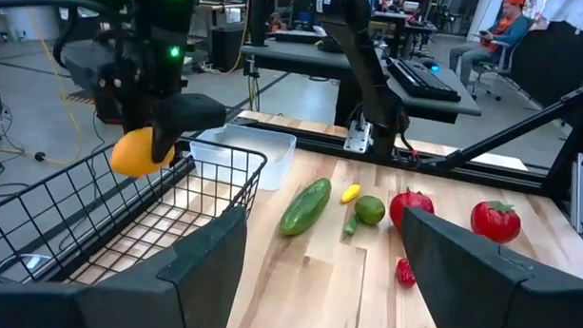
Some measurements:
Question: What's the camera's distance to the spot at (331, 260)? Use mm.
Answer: 444

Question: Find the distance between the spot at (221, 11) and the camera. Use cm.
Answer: 486.6

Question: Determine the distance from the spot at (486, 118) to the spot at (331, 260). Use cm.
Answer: 382.4

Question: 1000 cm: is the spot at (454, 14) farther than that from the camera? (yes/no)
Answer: no

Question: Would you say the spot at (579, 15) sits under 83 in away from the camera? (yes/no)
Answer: no

